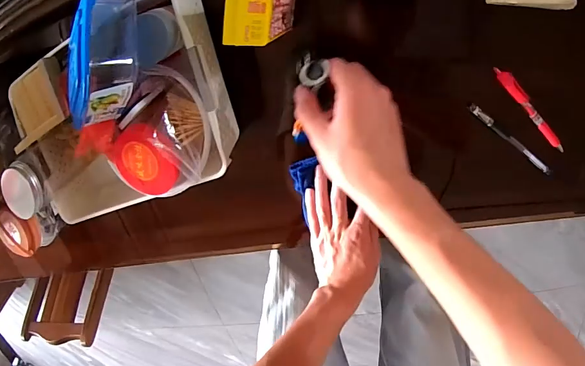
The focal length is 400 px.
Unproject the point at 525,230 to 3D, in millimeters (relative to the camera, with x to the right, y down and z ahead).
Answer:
(742, 145, 1111)

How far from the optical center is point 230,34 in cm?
33.6

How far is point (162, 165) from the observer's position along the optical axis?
40.8 cm

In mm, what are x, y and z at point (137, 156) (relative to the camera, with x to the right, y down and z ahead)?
(-170, -32, 408)

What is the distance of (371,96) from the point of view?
324 mm

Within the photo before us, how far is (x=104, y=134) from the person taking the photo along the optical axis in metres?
0.396

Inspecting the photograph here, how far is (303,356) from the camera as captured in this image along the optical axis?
0.397m

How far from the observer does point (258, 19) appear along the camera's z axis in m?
0.324

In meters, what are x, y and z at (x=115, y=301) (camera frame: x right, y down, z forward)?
(-0.870, 0.499, 1.690)

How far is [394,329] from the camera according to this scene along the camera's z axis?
1.985 ft

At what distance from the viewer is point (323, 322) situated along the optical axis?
1.468 feet

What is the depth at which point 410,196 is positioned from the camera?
0.293m
